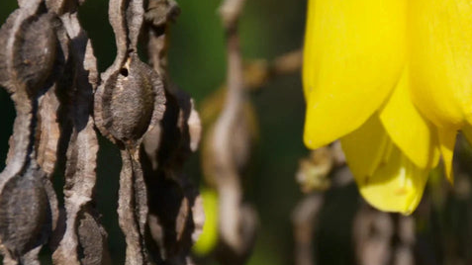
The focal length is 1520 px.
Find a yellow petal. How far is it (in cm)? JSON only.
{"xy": [350, 25], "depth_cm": 20.5}
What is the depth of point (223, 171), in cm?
26.2
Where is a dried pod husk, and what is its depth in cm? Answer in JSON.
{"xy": [131, 101], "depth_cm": 18.6}
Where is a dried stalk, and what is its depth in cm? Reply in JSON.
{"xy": [236, 125], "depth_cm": 26.1}
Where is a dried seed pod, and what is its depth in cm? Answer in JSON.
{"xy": [23, 214], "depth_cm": 17.5}
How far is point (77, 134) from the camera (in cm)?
18.6
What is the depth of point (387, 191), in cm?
21.6
